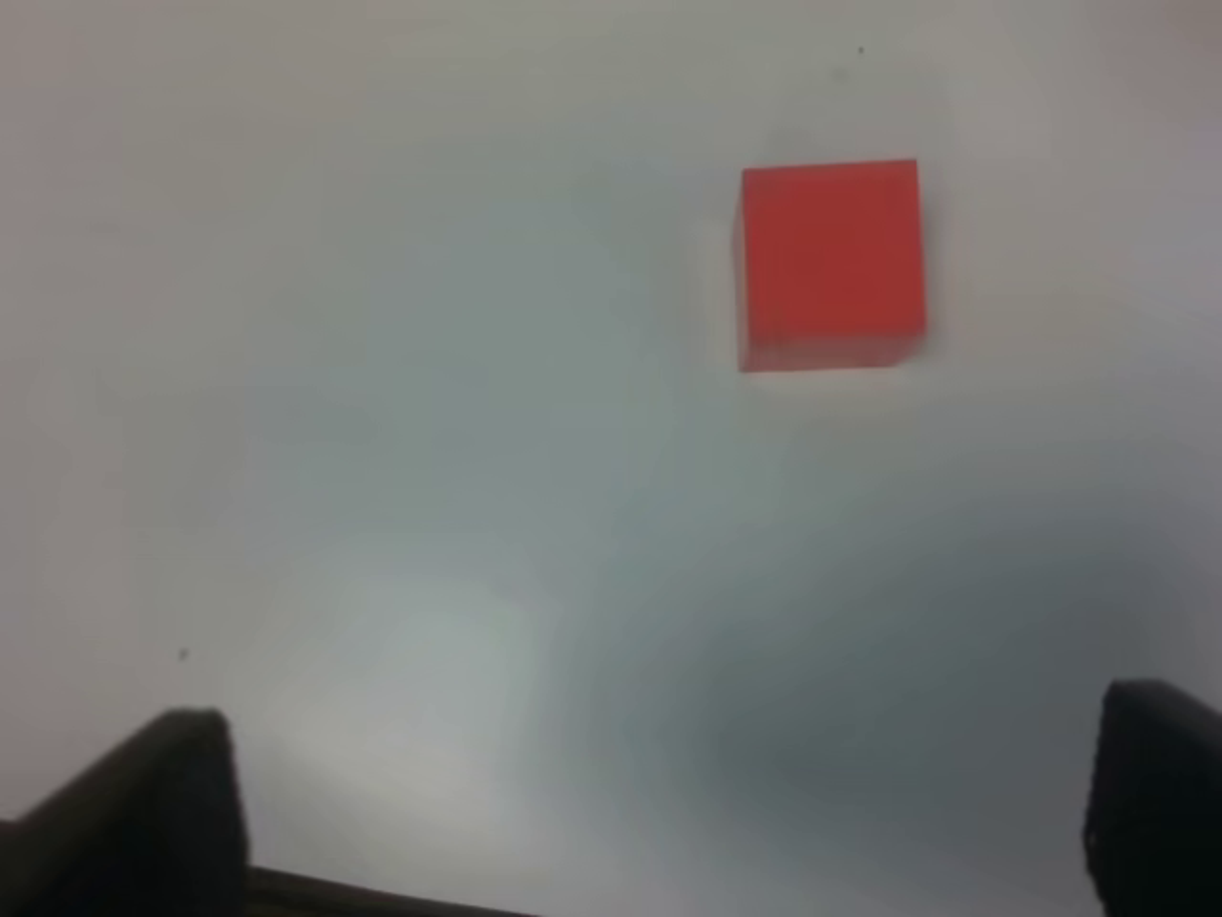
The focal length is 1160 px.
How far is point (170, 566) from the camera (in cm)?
29.5
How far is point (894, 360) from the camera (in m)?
0.29
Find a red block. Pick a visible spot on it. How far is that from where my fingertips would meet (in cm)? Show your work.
Where the fingertips would meet: at (639, 749), depth ≈ 12.0 cm
Red block: at (829, 258), depth ≈ 26.7 cm
Ahead = object depth − fingertip depth = 26.7 − 12.0 = 14.7 cm
Right of the fingertips ≈ 4.7 cm
Down from the fingertips ≈ -7.6 cm
Straight-line distance = √(ahead² + right² + down²) = √(14.7² + 4.7² + (-7.6)²) = 17.2 cm
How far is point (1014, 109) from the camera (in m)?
0.31
